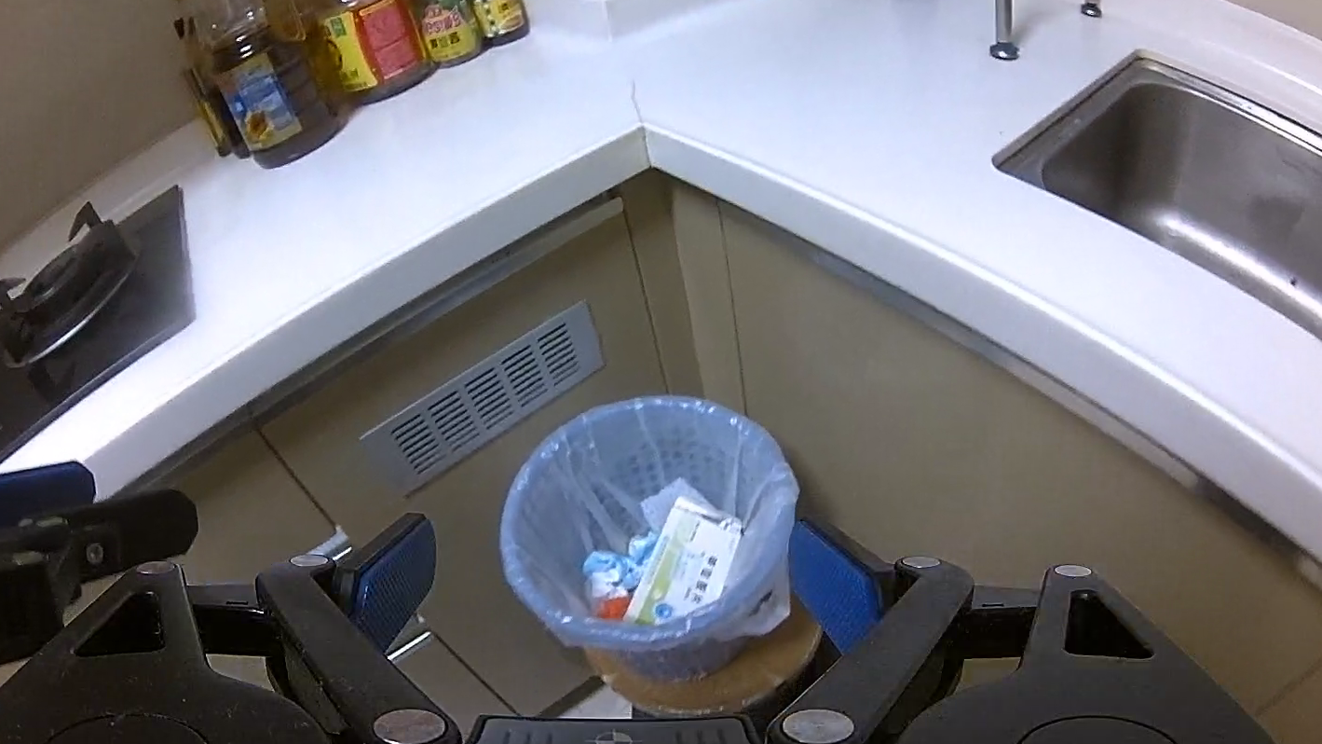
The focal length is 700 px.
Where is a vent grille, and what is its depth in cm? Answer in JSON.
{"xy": [518, 380], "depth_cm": 61.4}
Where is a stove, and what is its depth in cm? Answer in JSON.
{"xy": [114, 296], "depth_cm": 56.2}
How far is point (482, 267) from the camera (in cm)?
53.1
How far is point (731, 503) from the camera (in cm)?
65.0
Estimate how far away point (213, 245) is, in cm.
58.6
